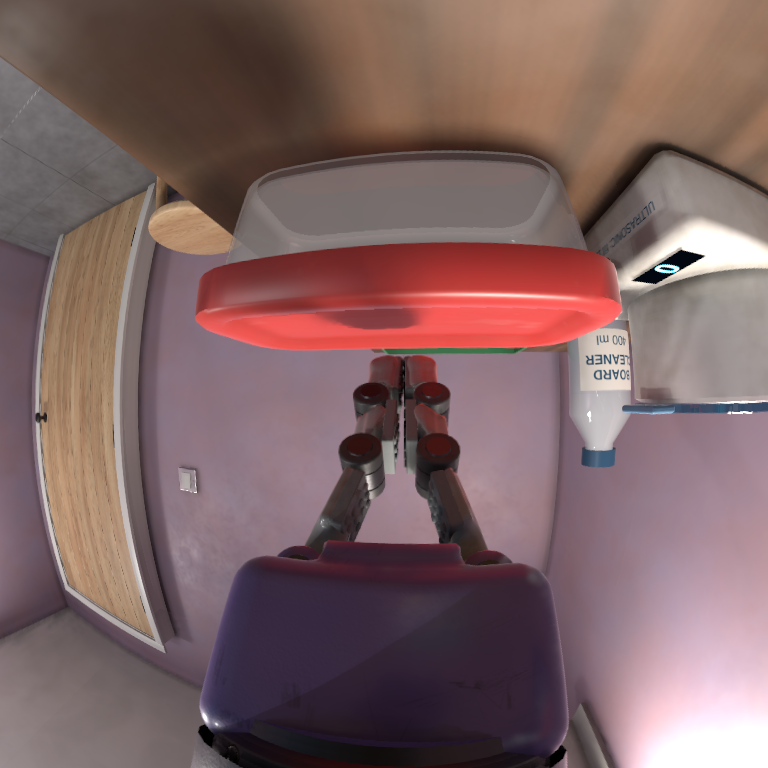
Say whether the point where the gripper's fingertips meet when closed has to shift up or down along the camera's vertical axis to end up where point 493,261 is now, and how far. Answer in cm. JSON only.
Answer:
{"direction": "up", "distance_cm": 3.8}

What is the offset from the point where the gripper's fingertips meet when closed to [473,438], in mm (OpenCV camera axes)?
(243, 149, 767)

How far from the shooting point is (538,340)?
0.159 meters

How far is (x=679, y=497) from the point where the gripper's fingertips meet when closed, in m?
0.501

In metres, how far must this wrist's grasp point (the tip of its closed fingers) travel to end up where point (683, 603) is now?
0.536

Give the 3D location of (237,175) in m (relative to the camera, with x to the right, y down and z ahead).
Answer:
(-0.064, -0.091, 0.116)

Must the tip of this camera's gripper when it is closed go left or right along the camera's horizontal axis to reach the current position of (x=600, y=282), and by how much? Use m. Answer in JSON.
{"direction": "right", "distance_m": 0.060}

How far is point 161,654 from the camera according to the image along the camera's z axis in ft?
3.386

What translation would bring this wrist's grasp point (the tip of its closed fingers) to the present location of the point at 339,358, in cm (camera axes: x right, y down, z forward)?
(-13.7, -7.7, 82.9)

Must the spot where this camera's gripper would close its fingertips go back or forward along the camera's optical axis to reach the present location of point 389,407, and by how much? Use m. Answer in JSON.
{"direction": "back", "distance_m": 0.021}

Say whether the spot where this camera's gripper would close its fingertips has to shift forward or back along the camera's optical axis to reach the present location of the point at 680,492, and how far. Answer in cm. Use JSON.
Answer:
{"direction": "forward", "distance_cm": 20.1}

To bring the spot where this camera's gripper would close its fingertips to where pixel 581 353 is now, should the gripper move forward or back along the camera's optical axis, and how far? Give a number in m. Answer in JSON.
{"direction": "forward", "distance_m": 0.159}

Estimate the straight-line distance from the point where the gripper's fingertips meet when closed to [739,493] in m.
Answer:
0.438

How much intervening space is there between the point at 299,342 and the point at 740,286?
0.227 metres

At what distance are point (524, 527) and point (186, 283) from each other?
1423 mm

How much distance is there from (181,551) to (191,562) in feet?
0.194

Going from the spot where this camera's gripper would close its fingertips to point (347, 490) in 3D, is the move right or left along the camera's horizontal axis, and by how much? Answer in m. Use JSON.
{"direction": "left", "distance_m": 0.017}

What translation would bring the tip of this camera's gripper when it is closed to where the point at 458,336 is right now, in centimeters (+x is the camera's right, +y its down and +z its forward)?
(3.1, -2.8, 3.9)

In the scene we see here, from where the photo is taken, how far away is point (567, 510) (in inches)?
29.81

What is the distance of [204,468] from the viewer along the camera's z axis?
3.314 ft
